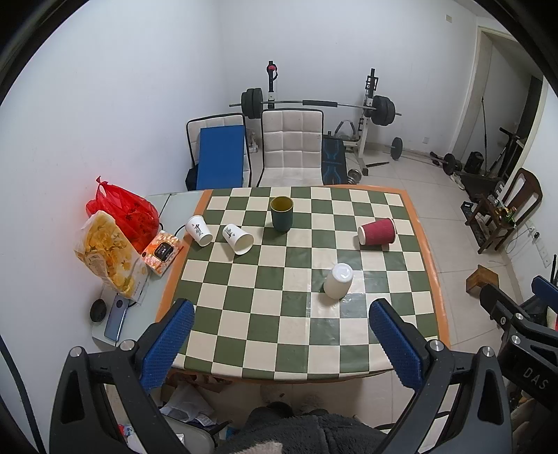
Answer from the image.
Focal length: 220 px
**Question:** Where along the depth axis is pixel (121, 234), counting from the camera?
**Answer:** Close to 1.5 ft.

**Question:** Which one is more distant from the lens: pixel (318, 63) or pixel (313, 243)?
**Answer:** Pixel (318, 63), by depth.

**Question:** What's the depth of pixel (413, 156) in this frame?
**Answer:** Looks like 7.9 ft.

